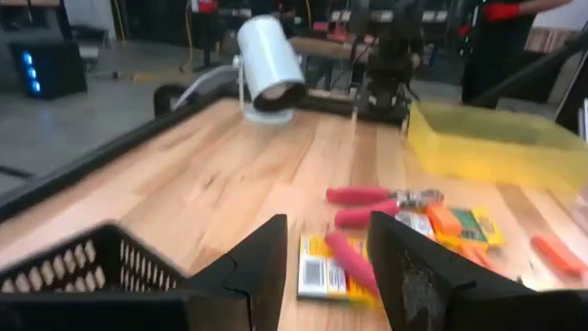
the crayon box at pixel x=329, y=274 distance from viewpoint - 28.1 cm
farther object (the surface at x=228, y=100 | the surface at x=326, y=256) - The surface at x=228, y=100
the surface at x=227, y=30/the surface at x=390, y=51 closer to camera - The surface at x=390, y=51
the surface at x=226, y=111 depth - 67.6 cm
